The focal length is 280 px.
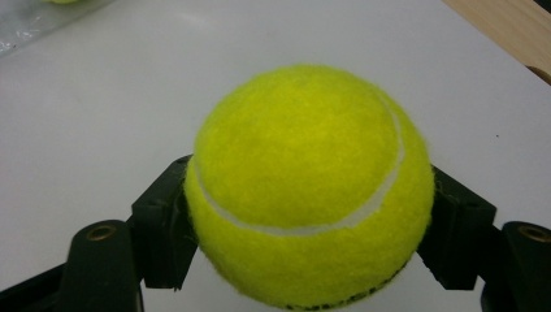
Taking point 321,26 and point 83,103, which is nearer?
point 83,103

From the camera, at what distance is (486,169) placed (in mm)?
200

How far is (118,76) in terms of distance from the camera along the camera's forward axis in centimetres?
22.4

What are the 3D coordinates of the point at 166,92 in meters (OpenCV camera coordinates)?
(-0.084, -0.049, 0.219)

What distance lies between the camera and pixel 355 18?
0.242 meters

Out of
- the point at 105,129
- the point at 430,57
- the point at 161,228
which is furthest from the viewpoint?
the point at 430,57

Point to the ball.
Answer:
(309, 186)

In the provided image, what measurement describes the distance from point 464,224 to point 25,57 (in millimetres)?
311

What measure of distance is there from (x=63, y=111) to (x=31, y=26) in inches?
3.55

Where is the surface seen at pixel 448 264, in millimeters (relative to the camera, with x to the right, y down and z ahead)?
(43, 27, 70)

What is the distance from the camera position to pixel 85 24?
9.42 inches

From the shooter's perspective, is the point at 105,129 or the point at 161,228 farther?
the point at 105,129

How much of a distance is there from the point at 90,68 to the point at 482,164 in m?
0.309

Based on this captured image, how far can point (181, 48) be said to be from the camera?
0.232 metres

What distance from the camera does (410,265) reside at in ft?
0.587

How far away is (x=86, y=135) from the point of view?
20.8 cm

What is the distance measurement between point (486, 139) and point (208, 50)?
0.225m

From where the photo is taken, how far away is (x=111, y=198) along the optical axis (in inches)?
7.62
